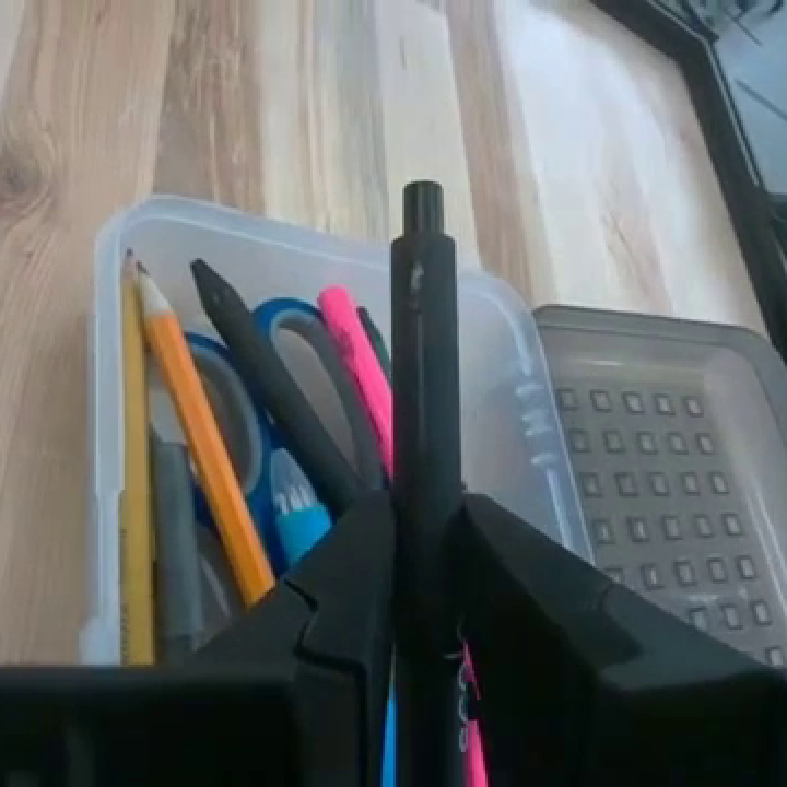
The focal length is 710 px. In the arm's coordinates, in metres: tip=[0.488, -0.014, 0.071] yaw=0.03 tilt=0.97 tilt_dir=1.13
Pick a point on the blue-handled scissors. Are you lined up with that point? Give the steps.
Blue-handled scissors: at (350, 403)
Where the gripper would land, going straight down: (211, 606)
Offset right in the picture ≈ 0.026 m
Offset up in the picture ≈ 0.053 m
Picture right, in the arm's axes = (cos(yaw), sin(yaw)) = (cos(0.03), sin(0.03)) = (1.000, 0.030)
Picture up, in the arm's axes = (-sin(yaw), cos(yaw)) = (-0.030, 1.000)
Move = offset right × picture right + offset up × picture up = 0.026 × (1.000, 0.030) + 0.053 × (-0.030, 1.000) = (0.024, 0.054) m
Target = tip + move = (0.488, -0.014) + (0.024, 0.054) = (0.512, 0.040) m
Distance to move = √(0.024² + 0.054²) = 0.059 m
Lined up (within 0.02 m)? 0.059 ≥ 0.02, so no
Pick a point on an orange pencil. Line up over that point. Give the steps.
Orange pencil: at (208, 457)
Where the gripper would land, going straight down: (211, 606)
Offset right in the picture ≈ -0.016 m
Offset up in the picture ≈ 0.024 m
Picture right, in the arm's axes = (cos(yaw), sin(yaw)) = (cos(0.03), sin(0.03)) = (1.000, 0.030)
Picture up, in the arm's axes = (-sin(yaw), cos(yaw)) = (-0.030, 1.000)
Move = offset right × picture right + offset up × picture up = -0.016 × (1.000, 0.030) + 0.024 × (-0.030, 1.000) = (-0.017, 0.024) m
Target = tip + move = (0.488, -0.014) + (-0.017, 0.024) = (0.471, 0.010) m
Distance to move = √((-0.017)² + 0.024²) = 0.029 m
Lined up before moving (within 0.02 m)? 0.029 ≥ 0.02, so no
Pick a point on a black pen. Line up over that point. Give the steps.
Black pen: at (416, 348)
Where the gripper would land, going straight down: (211, 606)
Offset right in the picture ≈ -0.011 m (measured parallel to the ground, though from here the point appears right of the landing spot)
Offset up in the picture ≈ 0.020 m
Picture right, in the arm's axes = (cos(yaw), sin(yaw)) = (cos(0.03), sin(0.03)) = (1.000, 0.030)
Picture up, in the arm's axes = (-sin(yaw), cos(yaw)) = (-0.030, 1.000)
Move = offset right × picture right + offset up × picture up = -0.011 × (1.000, 0.030) + 0.020 × (-0.030, 1.000) = (-0.012, 0.020) m
Target = tip + move = (0.488, -0.014) + (-0.012, 0.020) = (0.476, 0.006) m
Distance to move = √((-0.012)² + 0.020²) = 0.023 m
Lined up before moving (within 0.02 m)? 0.023 ≥ 0.02, so no
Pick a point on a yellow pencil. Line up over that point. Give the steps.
Yellow pencil: at (138, 447)
Where the gripper would land, going straight down: (211, 606)
Offset right in the picture ≈ -0.031 m
Offset up in the picture ≈ 0.024 m
Picture right, in the arm's axes = (cos(yaw), sin(yaw)) = (cos(0.03), sin(0.03)) = (1.000, 0.030)
Picture up, in the arm's axes = (-sin(yaw), cos(yaw)) = (-0.030, 1.000)
Move = offset right × picture right + offset up × picture up = -0.031 × (1.000, 0.030) + 0.024 × (-0.030, 1.000) = (-0.032, 0.023) m
Target = tip + move = (0.488, -0.014) + (-0.032, 0.023) = (0.456, 0.009) m
Distance to move = √((-0.032)² + 0.023²) = 0.039 m
Lined up before moving (within 0.02 m)? 0.039 ≥ 0.02, so no
